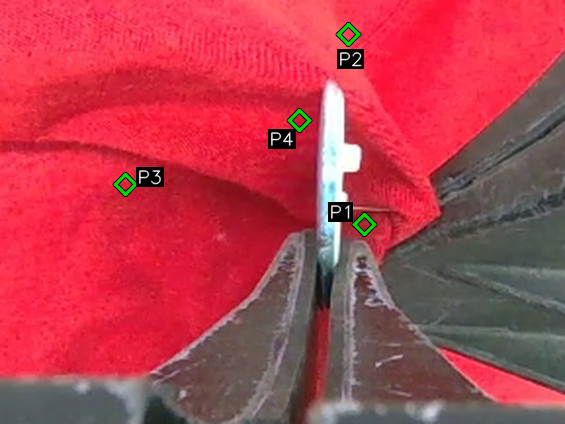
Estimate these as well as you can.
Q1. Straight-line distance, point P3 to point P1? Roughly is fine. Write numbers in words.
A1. Eight centimetres.

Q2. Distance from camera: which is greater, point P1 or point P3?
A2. Point P3.

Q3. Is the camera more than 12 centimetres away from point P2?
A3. Yep.

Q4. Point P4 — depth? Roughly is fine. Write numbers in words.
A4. Seventeen centimetres.

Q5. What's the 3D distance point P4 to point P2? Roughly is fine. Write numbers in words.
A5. Eleven centimetres.

